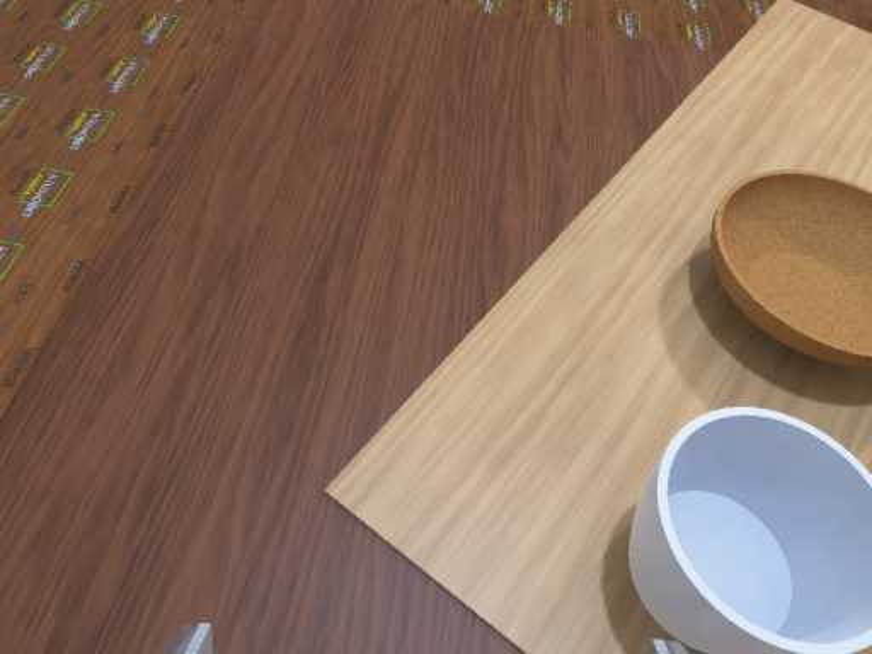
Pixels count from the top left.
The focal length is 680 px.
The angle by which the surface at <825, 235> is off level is 33 degrees.
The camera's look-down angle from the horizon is 54 degrees.
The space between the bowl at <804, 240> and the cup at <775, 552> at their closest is 5.2 cm.
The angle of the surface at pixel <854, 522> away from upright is 6 degrees.
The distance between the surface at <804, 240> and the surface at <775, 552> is 14.5 cm.
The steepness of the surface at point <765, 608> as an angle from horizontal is 0 degrees.
